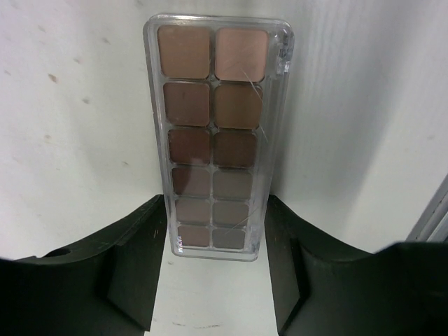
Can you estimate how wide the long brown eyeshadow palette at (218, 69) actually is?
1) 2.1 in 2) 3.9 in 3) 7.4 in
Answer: 1
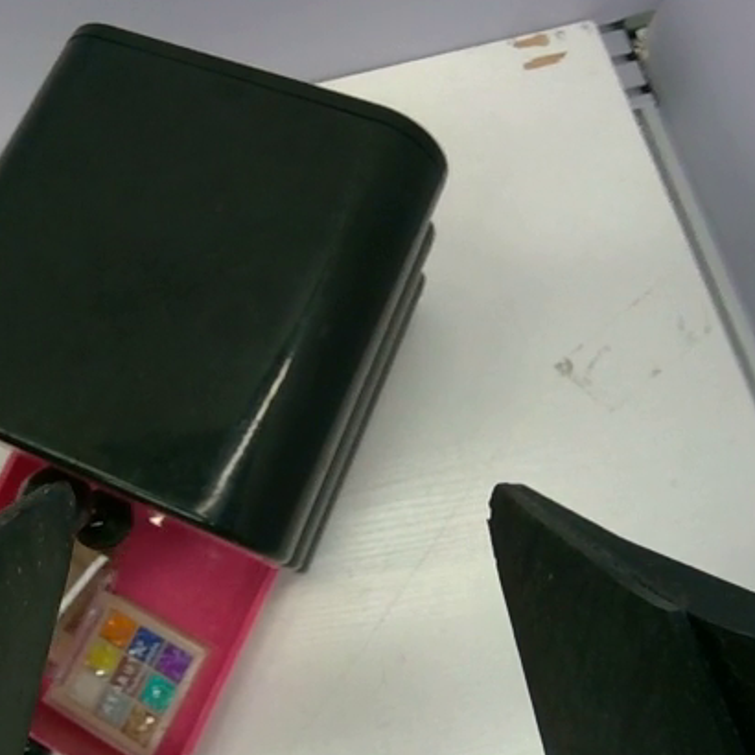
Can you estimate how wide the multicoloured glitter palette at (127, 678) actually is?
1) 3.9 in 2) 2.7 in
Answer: 2
